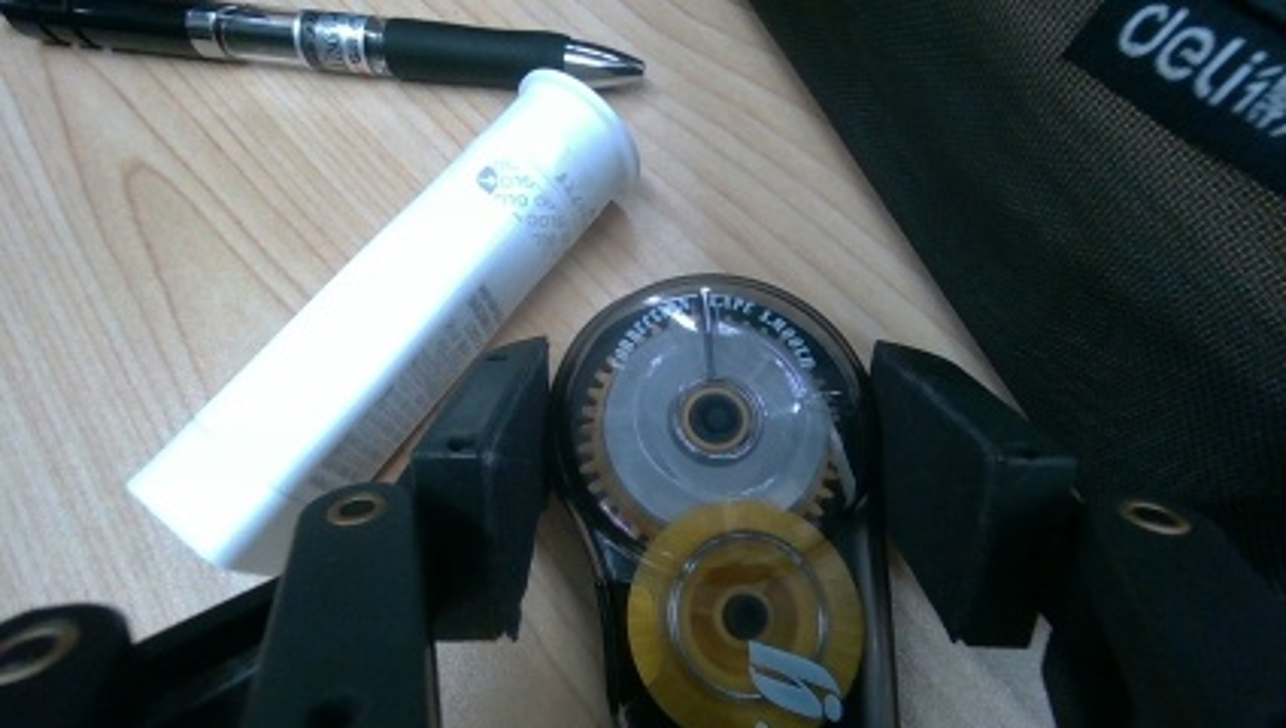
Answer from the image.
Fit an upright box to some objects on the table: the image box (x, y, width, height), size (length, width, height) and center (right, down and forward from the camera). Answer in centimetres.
- white plastic tube: [127, 70, 513, 503]; [8.7, 2.1, 2.5]; [-3.5, -0.7, 10.5] cm

